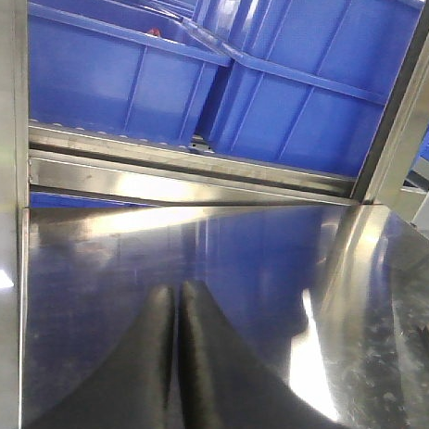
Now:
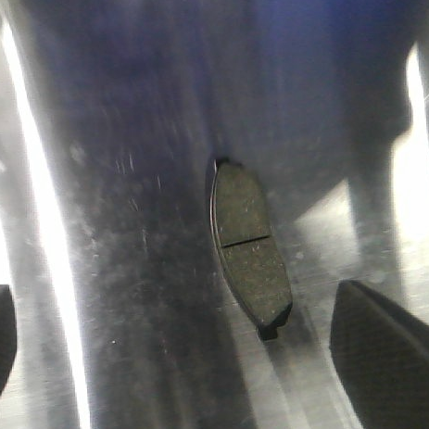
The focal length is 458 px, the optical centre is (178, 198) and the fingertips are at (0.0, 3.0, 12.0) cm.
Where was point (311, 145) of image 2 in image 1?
[228, 336]
